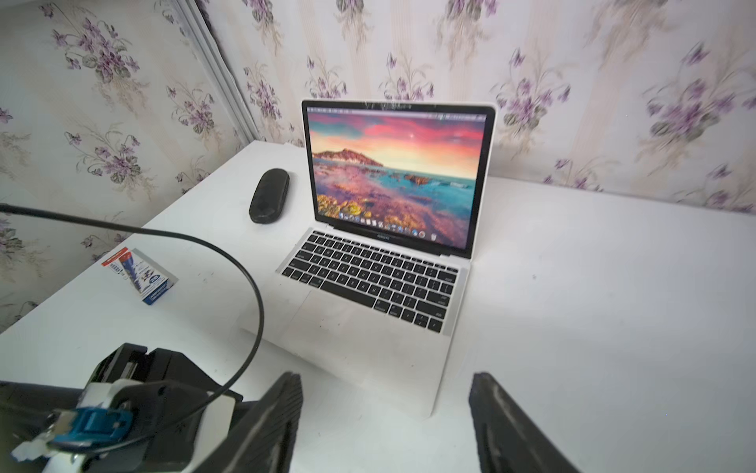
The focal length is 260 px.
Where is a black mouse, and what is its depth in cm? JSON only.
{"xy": [266, 205], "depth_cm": 54.8}
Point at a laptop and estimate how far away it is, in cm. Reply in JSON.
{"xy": [363, 293], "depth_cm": 40.5}
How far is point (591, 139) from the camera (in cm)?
45.5
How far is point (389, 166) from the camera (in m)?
0.403
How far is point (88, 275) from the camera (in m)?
0.535
